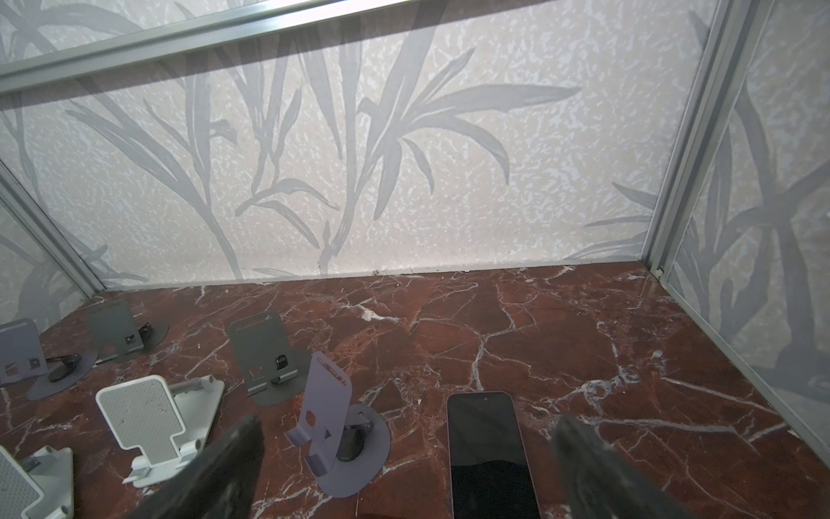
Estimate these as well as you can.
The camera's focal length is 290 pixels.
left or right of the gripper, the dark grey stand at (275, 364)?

Left

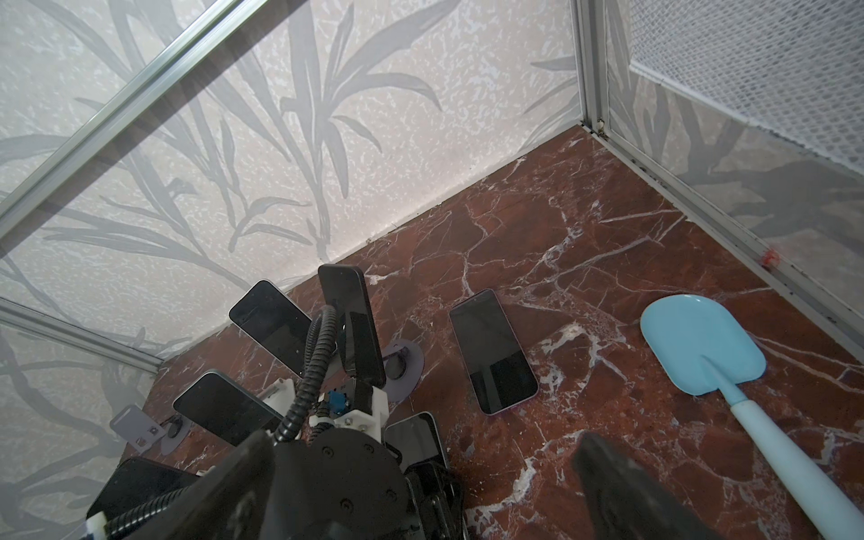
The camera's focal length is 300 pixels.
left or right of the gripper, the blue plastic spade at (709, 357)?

Right

